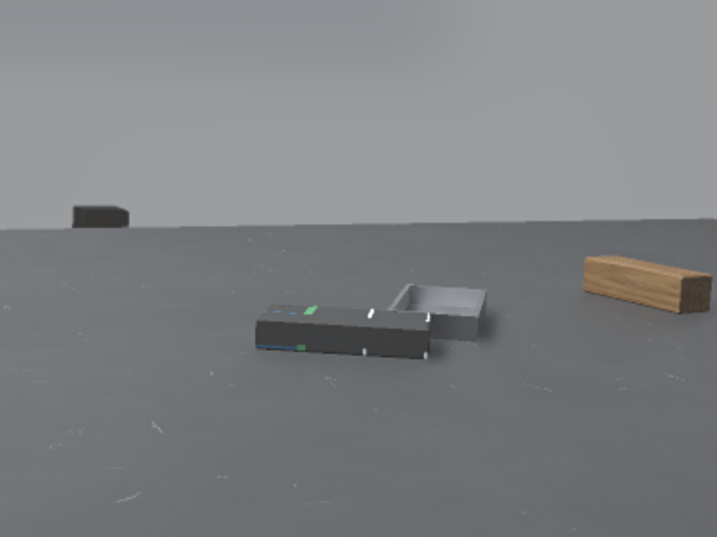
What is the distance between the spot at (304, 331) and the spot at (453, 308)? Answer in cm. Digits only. 11.3
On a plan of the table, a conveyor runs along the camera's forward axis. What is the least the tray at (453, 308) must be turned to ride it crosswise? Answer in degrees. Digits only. 81
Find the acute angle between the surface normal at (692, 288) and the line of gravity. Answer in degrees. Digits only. 90
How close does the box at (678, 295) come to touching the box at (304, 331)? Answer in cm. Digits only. 14.6
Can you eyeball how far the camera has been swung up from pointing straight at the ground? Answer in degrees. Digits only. 82
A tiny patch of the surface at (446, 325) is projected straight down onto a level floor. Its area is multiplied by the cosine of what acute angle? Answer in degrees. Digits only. 90
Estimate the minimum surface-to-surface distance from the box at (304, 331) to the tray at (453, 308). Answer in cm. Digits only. 0.8
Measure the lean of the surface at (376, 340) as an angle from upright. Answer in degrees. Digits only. 0
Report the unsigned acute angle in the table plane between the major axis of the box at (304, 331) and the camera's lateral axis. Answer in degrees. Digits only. 6
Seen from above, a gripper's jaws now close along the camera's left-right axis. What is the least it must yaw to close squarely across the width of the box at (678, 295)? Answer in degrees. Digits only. 32
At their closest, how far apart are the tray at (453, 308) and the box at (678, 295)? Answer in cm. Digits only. 8.4
